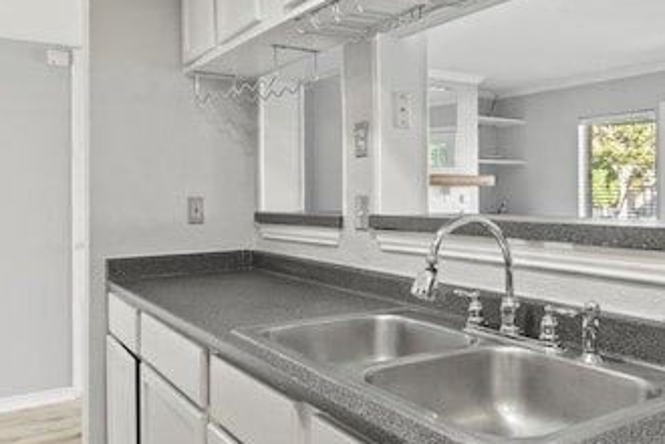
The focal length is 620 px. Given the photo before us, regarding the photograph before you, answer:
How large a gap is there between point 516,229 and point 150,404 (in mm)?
1258

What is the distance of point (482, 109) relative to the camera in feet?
20.8

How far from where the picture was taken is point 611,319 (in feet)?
4.23

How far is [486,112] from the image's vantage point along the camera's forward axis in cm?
637

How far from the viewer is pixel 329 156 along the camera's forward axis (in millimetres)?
3065

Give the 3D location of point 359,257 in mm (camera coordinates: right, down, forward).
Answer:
(93, 115, 2135)

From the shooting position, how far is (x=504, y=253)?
4.59 feet

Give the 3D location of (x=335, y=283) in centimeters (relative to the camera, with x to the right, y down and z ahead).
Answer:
(1, 21, 220)

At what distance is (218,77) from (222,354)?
1.56 m

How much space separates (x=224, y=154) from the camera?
9.01 feet

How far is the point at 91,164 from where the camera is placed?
8.01ft

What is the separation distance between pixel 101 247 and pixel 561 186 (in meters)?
4.50

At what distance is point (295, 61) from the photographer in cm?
236

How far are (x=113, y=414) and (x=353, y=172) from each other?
1288mm

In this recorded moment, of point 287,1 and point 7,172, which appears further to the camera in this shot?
point 7,172

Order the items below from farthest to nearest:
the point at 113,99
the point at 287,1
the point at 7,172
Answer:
1. the point at 7,172
2. the point at 113,99
3. the point at 287,1

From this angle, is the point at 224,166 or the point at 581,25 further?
the point at 581,25

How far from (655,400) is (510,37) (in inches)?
127

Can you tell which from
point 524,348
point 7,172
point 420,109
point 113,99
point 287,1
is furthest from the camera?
point 7,172

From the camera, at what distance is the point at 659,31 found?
3.69 metres

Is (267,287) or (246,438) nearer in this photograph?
(246,438)

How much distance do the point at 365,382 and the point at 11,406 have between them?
3081 mm

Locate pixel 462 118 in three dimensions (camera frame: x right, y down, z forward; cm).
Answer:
(109, -88, 515)
